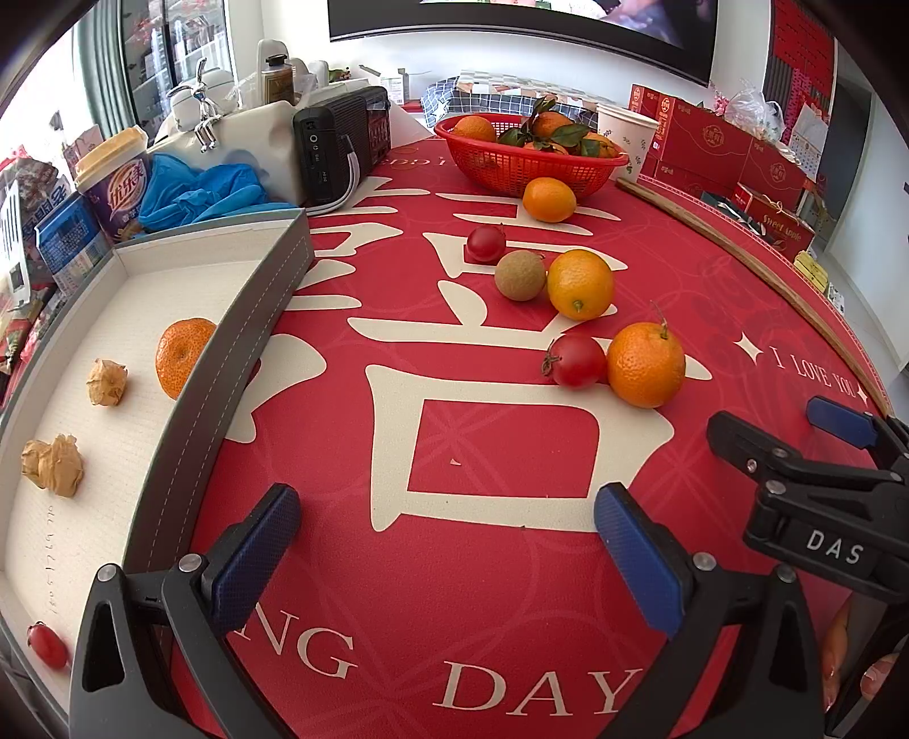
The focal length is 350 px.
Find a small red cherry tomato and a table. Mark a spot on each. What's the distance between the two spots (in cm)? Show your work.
Small red cherry tomato: pixel (577, 361), depth ≈ 12.5 cm
Table: pixel (455, 597), depth ≈ 9.3 cm
Gap across the image ≈ 8.8 cm
Depth gap = 12.5 - 9.3 = 3.2 cm
Total distance = √(gap across the image² + depth gap²) = √(8.8² + 3.2²) = 9.4 cm
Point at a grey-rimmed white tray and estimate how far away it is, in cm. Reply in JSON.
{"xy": [239, 341], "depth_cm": 12.8}
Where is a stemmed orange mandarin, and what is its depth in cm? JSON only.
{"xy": [646, 364], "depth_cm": 11.4}
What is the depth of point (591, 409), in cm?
13.2
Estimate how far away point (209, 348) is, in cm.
10.8
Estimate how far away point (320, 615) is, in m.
0.088
